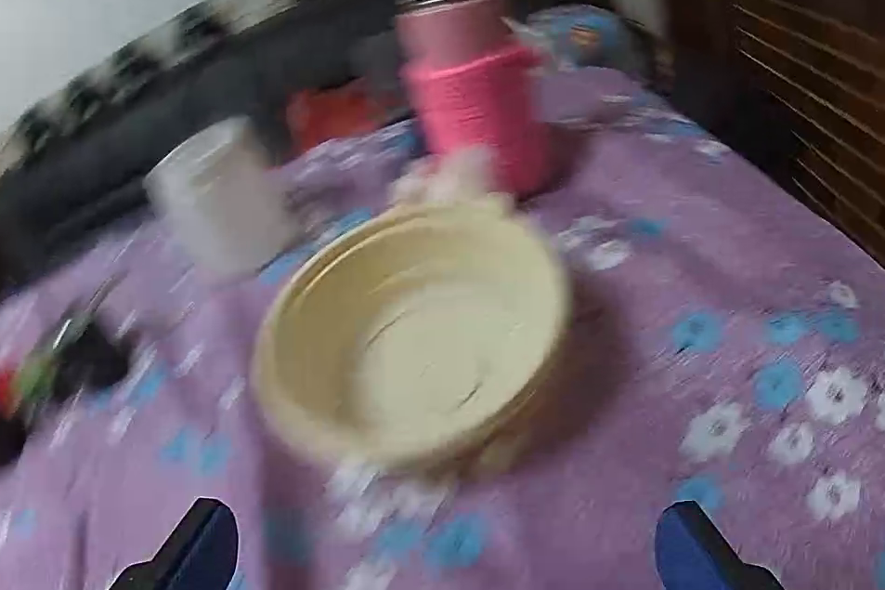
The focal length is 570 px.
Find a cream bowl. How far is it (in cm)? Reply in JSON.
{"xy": [411, 331], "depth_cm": 30.2}
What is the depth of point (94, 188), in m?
1.25
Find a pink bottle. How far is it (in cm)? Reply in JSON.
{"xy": [479, 86], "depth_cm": 32.3}
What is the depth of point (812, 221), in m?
0.27
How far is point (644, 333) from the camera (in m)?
0.26
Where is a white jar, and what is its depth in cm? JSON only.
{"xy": [217, 201], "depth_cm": 38.2}
